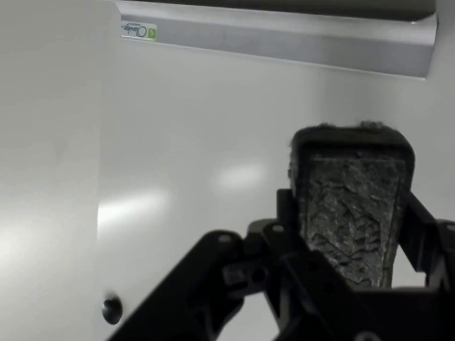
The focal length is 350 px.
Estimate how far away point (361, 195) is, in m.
0.14
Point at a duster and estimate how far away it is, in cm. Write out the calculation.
Pixel: (351, 189)
Edges: (294, 197), (403, 209)
Span in the image = sqrt((403 - 294)^2 + (209 - 197)^2) = 110 px
Real span ≈ 4.5 cm
Depth = focal length * real span / span in the image = 350 * 4.5 / 110 = 14.3 cm
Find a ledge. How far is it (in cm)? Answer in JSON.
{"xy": [276, 40], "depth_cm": 28.6}
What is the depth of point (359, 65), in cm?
26.1
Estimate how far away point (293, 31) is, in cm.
27.7
